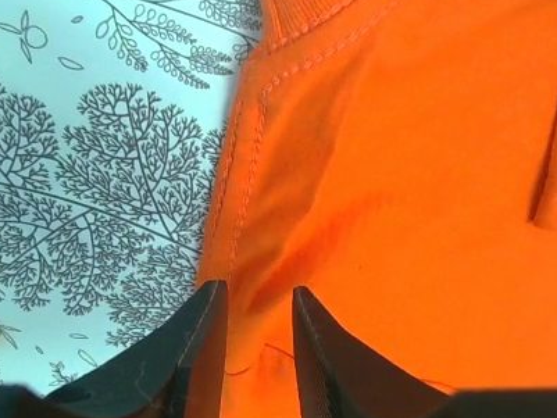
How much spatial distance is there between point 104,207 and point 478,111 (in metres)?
0.118

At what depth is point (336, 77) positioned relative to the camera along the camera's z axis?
0.484 ft

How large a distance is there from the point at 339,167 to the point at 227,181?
0.113 feet

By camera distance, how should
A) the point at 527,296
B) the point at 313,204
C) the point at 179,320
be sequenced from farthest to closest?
the point at 527,296
the point at 313,204
the point at 179,320

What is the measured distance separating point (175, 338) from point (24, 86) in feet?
0.298

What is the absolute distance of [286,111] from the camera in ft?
0.490

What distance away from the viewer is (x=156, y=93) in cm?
15.6

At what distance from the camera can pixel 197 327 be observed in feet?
0.354

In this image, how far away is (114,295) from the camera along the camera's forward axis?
0.179 metres

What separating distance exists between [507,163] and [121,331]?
0.140m

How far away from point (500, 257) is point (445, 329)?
0.111 feet

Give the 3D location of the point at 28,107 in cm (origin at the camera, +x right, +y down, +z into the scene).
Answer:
(-7.0, -2.8, 15.1)

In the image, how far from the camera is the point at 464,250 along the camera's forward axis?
19.0 centimetres

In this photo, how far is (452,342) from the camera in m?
0.208

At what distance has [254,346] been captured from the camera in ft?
0.597

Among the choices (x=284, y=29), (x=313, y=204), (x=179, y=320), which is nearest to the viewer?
(x=179, y=320)

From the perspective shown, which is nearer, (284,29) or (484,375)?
(284,29)

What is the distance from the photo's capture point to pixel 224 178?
165 millimetres

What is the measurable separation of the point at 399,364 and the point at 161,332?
0.130 meters

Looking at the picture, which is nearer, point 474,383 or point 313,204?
point 313,204

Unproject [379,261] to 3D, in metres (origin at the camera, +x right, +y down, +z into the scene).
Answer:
(0.034, 0.018, 0.186)

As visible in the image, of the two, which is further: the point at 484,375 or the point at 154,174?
the point at 484,375

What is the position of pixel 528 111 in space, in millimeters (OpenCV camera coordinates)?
(77, -30, 171)
